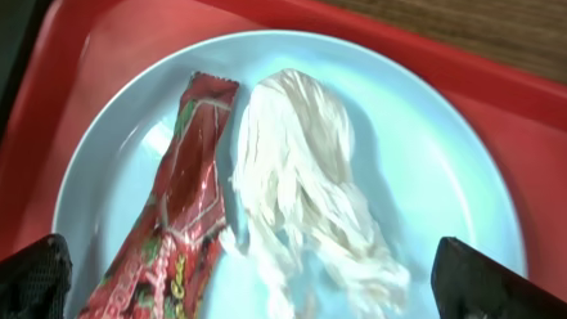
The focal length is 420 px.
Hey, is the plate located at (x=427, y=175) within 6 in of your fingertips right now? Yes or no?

yes

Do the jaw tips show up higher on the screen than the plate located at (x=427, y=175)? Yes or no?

no

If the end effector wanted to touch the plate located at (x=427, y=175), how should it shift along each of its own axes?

2.7 in right, 0.9 in down and 2.6 in forward

